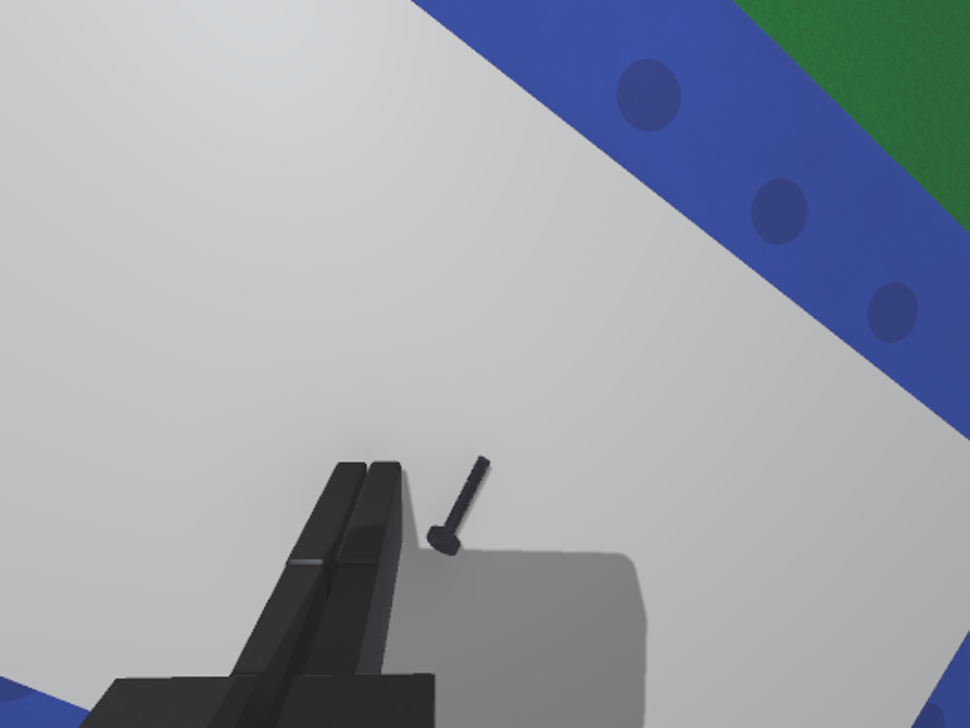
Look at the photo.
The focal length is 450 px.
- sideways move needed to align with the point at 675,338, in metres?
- 0.090 metres to the right, roughly.
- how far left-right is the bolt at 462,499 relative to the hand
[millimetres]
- From here, 25 millimetres to the right.
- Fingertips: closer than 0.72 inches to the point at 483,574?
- No.
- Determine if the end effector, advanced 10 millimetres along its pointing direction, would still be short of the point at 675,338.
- Yes.
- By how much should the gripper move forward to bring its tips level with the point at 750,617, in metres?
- Roughly 0.017 metres.
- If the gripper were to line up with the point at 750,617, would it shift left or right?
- Right!
